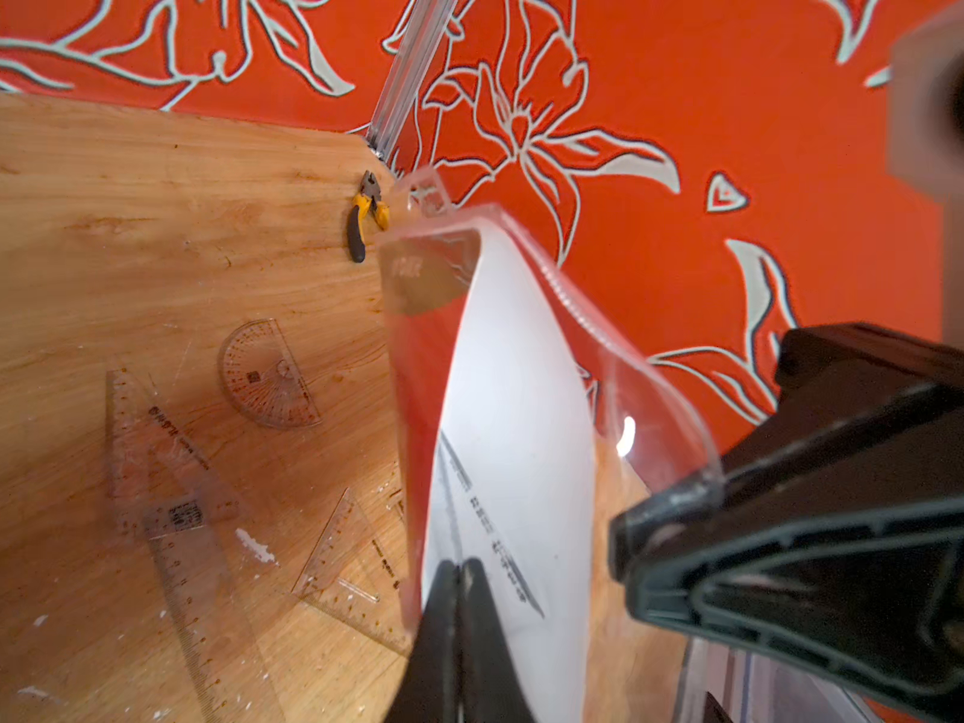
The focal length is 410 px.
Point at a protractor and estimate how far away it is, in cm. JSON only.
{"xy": [267, 376], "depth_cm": 31.4}
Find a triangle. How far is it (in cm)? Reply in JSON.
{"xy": [149, 449], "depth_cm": 24.6}
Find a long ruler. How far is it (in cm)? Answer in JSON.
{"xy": [205, 626], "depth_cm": 21.4}
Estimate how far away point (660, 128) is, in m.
0.451
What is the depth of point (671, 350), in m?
0.503
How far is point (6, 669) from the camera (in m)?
0.174
